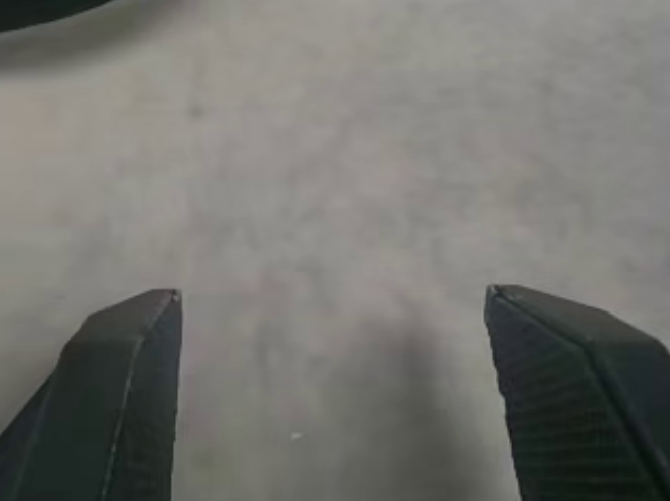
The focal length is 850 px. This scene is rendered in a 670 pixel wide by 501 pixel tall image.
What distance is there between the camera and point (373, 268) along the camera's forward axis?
133 mm

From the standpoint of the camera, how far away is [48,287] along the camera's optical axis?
12.4 centimetres

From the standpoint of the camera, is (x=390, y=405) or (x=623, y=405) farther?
(x=390, y=405)

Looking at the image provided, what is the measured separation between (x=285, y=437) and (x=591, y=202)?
6.8 centimetres

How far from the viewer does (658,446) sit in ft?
0.223

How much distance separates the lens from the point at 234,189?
140 mm

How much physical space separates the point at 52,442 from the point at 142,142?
8.5cm

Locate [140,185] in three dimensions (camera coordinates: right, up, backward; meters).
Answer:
(-0.032, 0.011, -0.138)

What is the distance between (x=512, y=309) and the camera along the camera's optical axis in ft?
0.334

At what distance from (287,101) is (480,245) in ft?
0.145

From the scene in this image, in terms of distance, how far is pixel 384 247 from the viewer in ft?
0.445

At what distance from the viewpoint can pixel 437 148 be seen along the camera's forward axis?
150 millimetres

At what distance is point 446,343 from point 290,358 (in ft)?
0.076

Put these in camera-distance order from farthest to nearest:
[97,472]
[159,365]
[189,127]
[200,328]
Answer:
[189,127], [200,328], [159,365], [97,472]

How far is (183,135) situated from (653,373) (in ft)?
0.309

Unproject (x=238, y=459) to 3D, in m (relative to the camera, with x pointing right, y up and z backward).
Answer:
(-0.013, -0.027, -0.110)

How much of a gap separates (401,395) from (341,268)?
23 mm

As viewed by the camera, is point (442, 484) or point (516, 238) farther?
point (516, 238)

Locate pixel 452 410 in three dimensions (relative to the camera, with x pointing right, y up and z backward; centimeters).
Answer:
(1.6, -2.2, -11.9)

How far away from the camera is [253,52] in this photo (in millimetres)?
161

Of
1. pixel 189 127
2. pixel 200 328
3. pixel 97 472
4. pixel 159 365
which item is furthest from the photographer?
pixel 189 127

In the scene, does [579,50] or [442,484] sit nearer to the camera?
[442,484]

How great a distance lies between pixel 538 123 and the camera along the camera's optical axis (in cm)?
15.7
